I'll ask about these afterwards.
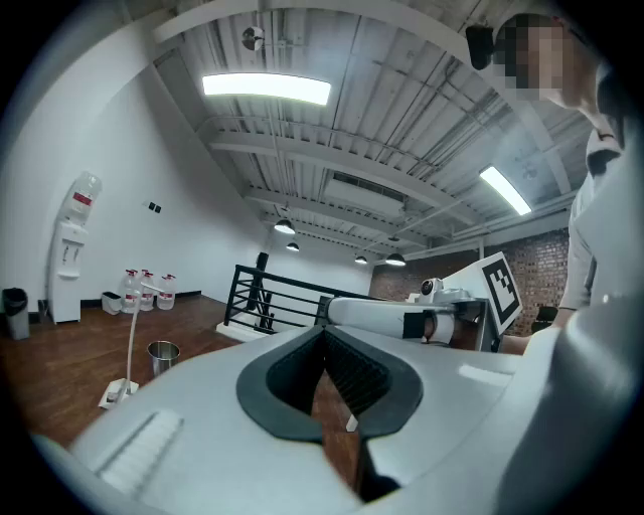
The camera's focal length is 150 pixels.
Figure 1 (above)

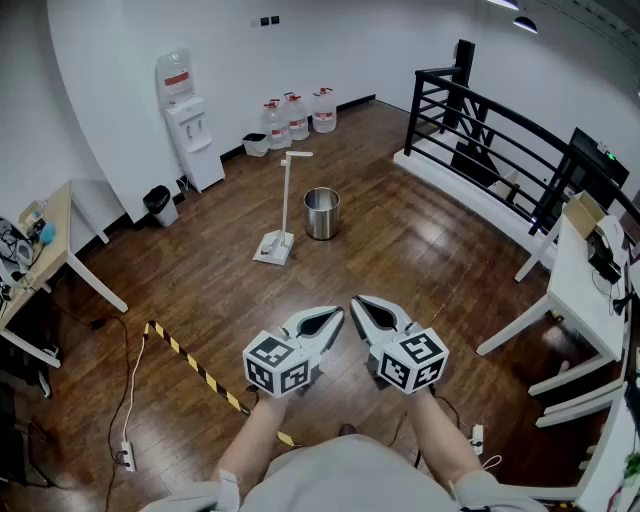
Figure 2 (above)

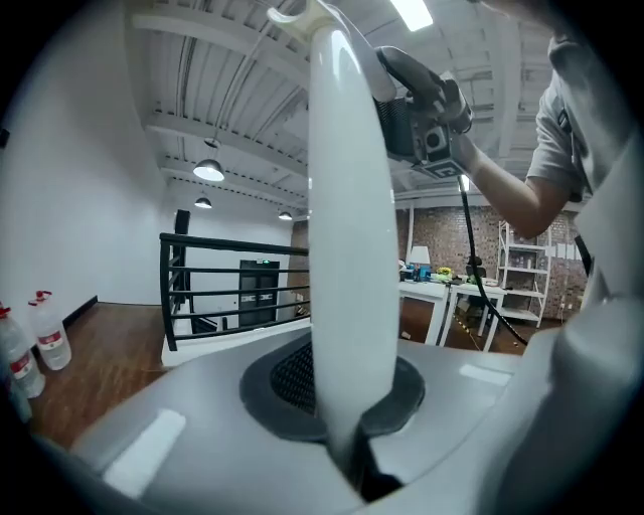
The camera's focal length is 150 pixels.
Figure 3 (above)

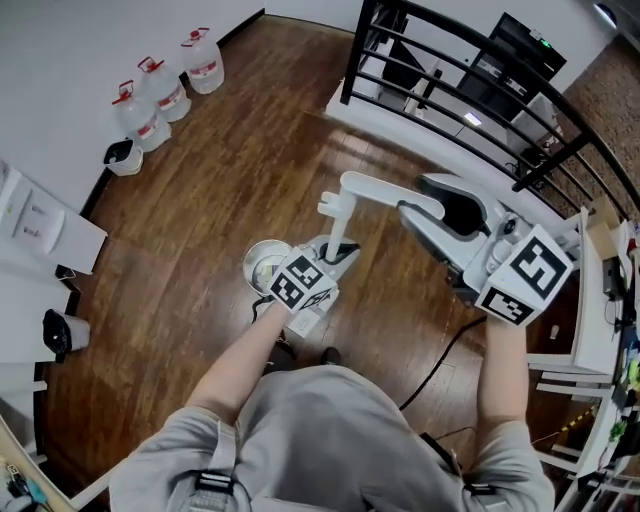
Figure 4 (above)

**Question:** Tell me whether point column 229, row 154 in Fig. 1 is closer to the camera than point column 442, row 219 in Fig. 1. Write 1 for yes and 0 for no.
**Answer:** 1

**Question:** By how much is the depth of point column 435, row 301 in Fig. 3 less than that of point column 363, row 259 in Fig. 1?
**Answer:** 484 centimeters

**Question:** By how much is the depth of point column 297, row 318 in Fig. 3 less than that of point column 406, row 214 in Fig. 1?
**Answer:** 120 centimeters

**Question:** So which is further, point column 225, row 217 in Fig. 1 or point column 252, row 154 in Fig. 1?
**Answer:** Point column 225, row 217 in Fig. 1

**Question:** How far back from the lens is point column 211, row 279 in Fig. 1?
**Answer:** Approximately 328 centimeters

